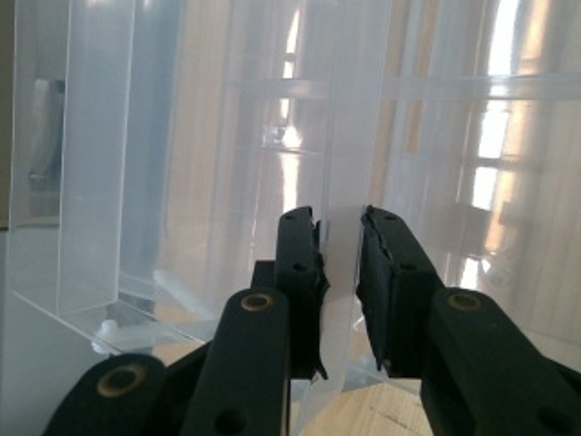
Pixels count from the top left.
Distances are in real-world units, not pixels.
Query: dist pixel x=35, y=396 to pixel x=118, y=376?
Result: The distance is about 1536 millimetres.
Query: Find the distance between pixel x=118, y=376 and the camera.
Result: Looks like 61 millimetres.
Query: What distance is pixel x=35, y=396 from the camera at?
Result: It's about 1260 millimetres away.
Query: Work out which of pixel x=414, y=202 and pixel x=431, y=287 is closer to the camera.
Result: It looks like pixel x=431, y=287 is nearer.
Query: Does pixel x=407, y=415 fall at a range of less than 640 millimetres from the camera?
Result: yes
